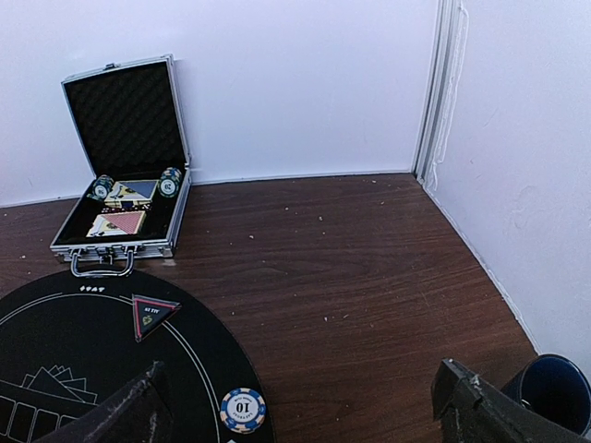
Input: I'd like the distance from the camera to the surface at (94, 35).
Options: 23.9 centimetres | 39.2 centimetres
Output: 39.2 centimetres
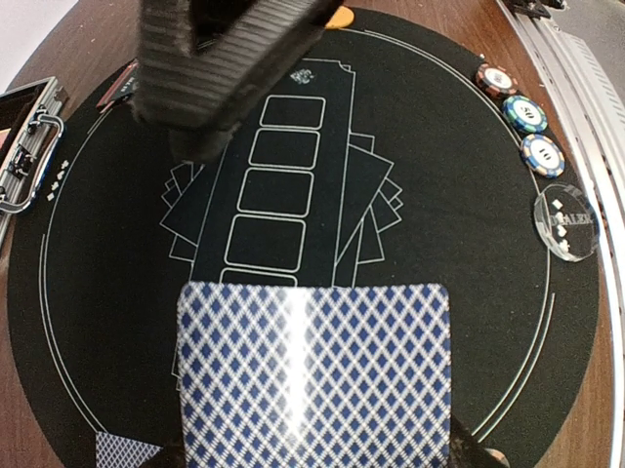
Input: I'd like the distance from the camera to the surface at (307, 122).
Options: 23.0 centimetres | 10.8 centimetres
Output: 23.0 centimetres
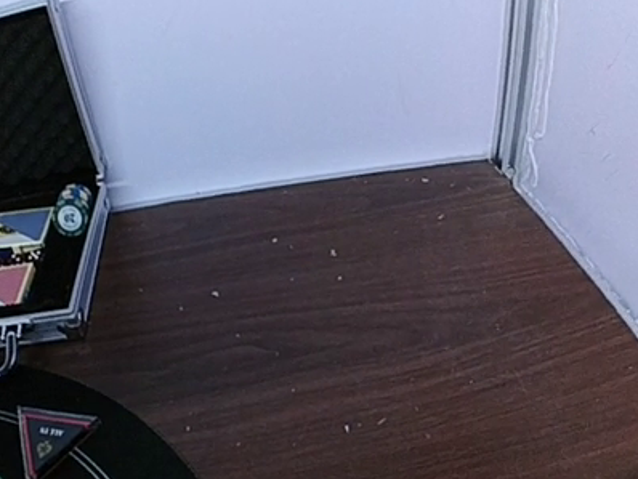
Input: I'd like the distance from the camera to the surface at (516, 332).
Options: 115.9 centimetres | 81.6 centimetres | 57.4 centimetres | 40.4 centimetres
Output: 40.4 centimetres
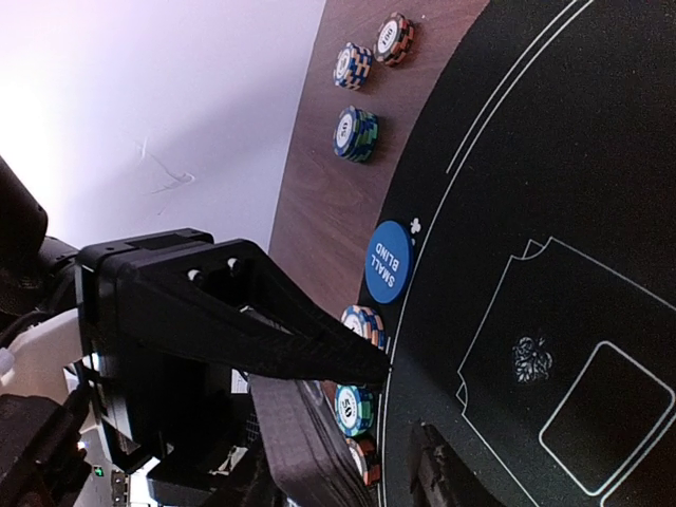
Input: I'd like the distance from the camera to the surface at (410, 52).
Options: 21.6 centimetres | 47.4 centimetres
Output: 21.6 centimetres
